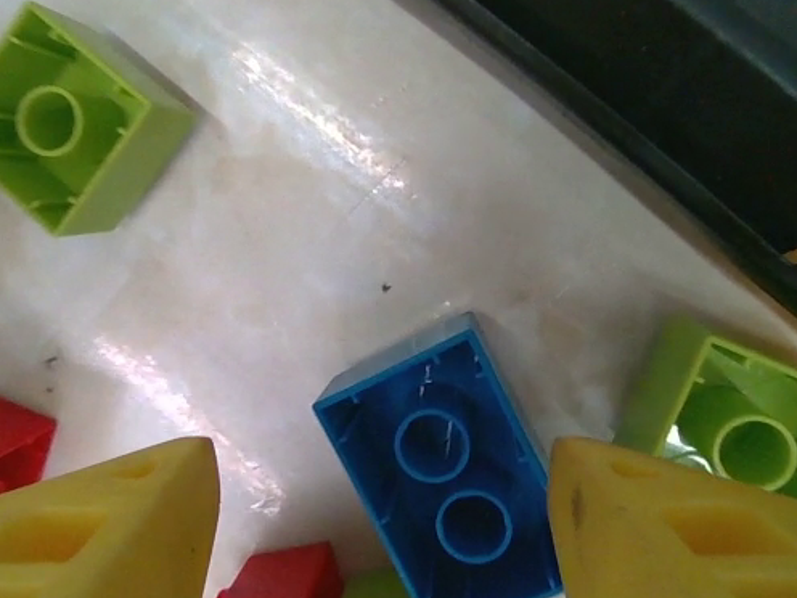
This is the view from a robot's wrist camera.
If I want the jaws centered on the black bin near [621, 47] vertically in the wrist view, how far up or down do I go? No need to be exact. 2 inches up
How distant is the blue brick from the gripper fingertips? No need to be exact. 1 inch
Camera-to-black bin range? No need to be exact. 3 inches
